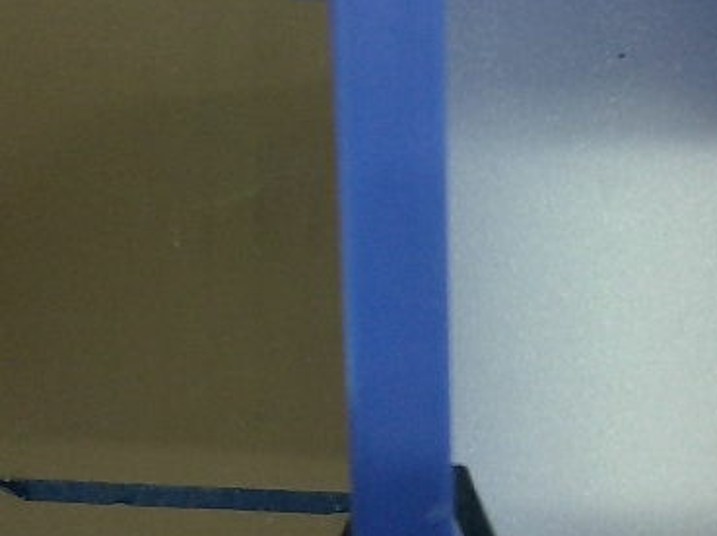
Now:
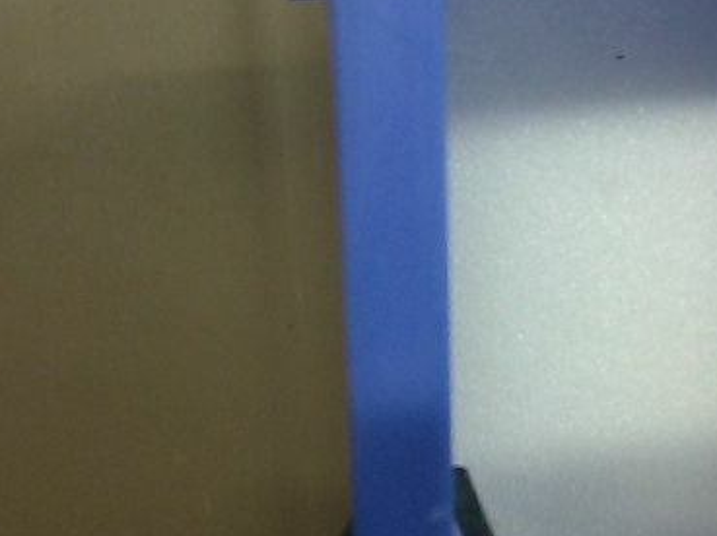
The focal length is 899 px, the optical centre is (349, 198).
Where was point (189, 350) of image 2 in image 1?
out of view
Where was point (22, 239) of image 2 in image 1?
out of view
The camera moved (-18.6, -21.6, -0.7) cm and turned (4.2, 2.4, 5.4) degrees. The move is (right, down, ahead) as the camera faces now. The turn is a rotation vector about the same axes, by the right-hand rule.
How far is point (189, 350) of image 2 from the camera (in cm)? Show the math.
In image 1: out of view, so can't triangulate
Estimated depth ≈ 31.2 cm
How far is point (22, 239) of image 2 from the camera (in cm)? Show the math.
In image 1: out of view, so can't triangulate
Estimated depth ≈ 30.5 cm
